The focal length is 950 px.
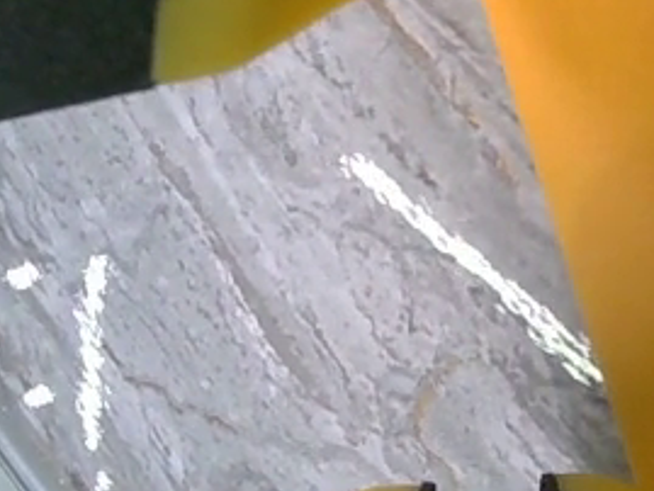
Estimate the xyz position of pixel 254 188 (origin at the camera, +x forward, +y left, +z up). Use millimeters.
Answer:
(129, 9, 8)

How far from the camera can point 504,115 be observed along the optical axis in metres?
0.088

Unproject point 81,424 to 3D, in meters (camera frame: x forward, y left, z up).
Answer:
(0.224, 0.053, -0.039)

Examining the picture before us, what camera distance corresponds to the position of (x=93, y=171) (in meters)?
0.166

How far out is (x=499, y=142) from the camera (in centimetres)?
9.0

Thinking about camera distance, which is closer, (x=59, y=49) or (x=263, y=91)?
(x=59, y=49)

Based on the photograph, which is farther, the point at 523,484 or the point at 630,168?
the point at 523,484

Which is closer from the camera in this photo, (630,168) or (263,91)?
(630,168)

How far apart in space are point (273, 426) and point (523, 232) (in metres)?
0.071

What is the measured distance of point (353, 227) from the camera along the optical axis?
0.376 ft

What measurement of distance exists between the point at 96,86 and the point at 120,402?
157 mm

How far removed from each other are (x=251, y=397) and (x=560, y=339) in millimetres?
70

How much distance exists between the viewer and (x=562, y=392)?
97 mm

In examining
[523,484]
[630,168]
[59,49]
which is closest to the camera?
[59,49]

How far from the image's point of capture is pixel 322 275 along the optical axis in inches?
4.88

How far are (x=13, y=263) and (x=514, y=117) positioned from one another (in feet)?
0.508

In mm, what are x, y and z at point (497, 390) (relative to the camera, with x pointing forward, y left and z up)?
(106, -19, -16)

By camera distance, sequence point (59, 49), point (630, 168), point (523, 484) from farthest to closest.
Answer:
point (523, 484) → point (630, 168) → point (59, 49)

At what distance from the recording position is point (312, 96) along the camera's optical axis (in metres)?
0.111

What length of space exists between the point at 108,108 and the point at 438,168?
7.2cm

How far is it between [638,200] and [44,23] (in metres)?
0.051

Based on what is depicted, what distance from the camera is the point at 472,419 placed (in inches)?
4.38

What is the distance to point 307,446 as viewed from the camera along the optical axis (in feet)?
0.477
